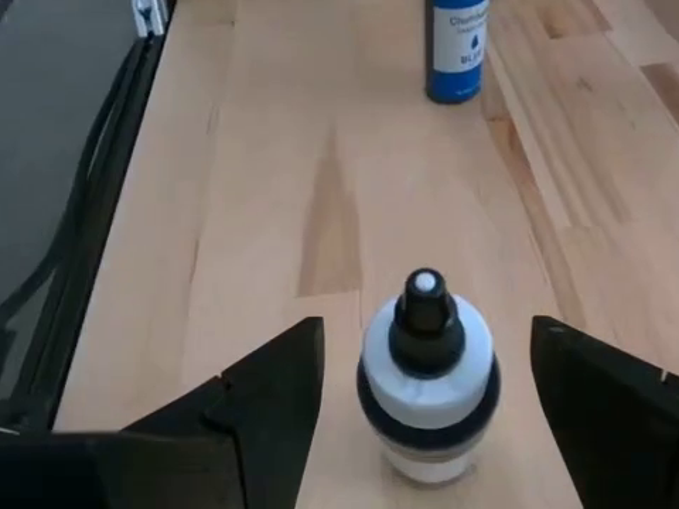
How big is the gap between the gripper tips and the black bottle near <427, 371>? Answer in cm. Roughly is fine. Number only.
2
